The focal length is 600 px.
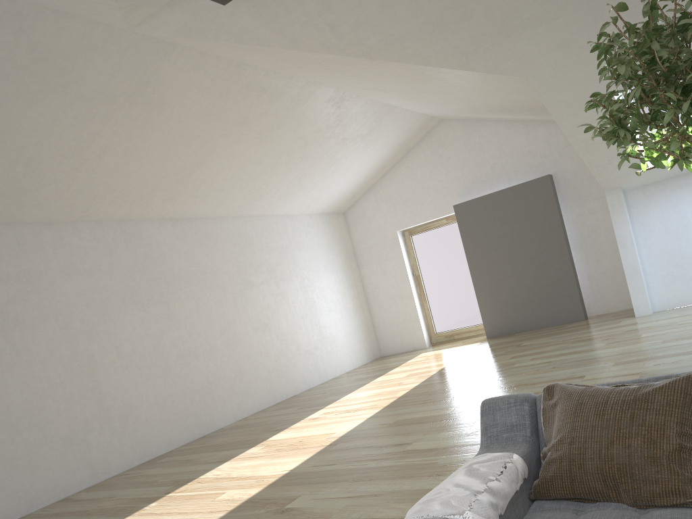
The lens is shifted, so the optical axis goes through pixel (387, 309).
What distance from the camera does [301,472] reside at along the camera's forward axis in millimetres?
4562

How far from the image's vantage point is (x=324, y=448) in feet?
16.9

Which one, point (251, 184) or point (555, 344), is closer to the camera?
point (555, 344)

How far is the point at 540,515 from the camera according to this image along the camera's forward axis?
180cm

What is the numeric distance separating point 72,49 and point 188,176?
2.50 meters

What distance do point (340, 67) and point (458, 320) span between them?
5.70 meters

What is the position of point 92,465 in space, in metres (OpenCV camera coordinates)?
(-3.05, 1.62, 6.21)

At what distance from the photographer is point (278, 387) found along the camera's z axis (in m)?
8.75

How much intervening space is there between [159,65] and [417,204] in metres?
5.72

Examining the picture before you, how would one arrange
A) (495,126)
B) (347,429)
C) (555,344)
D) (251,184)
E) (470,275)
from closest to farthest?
(347,429), (555,344), (251,184), (495,126), (470,275)

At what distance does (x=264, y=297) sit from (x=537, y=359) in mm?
4189

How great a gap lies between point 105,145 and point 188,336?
263 centimetres

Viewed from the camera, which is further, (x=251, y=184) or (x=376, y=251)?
(x=376, y=251)

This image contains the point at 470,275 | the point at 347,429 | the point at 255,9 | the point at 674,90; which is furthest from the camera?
the point at 470,275

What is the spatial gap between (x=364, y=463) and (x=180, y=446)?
3.64 meters

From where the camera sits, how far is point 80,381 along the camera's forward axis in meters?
6.27

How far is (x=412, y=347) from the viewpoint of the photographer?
428 inches

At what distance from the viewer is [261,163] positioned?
7803mm

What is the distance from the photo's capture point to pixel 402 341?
10973mm

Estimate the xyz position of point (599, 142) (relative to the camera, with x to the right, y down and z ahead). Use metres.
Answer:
(2.39, -1.87, 6.75)

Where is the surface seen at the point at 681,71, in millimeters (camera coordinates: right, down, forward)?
(1000, -809, 2040)

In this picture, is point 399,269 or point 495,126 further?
point 399,269

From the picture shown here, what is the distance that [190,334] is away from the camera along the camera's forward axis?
300 inches
